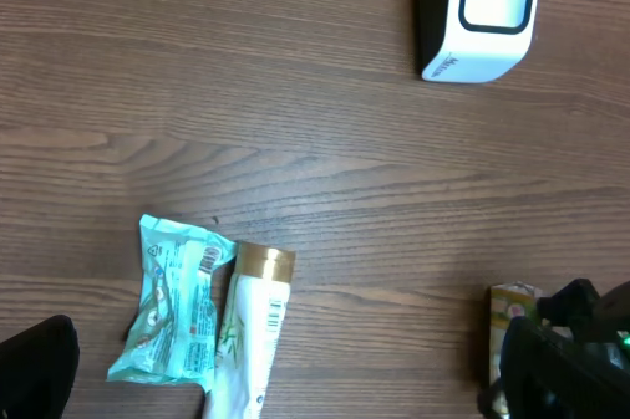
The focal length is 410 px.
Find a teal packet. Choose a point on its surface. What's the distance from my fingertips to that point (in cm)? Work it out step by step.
Where the fingertips would meet: at (279, 339), depth ~ 9.5 cm
Teal packet: at (166, 357), depth ~ 30.4 cm
Ahead = object depth - fingertip depth = 30.4 - 9.5 = 20.9 cm
Right of the fingertips ~ -8.8 cm
Down from the fingertips ~ 8.8 cm
Straight-line distance = sqrt(ahead**2 + right**2 + down**2) = sqrt(20.9**2 + (-8.8)**2 + 8.8**2) = 24.3 cm
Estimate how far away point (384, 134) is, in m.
0.394
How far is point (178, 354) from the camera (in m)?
0.305
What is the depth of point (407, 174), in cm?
39.5
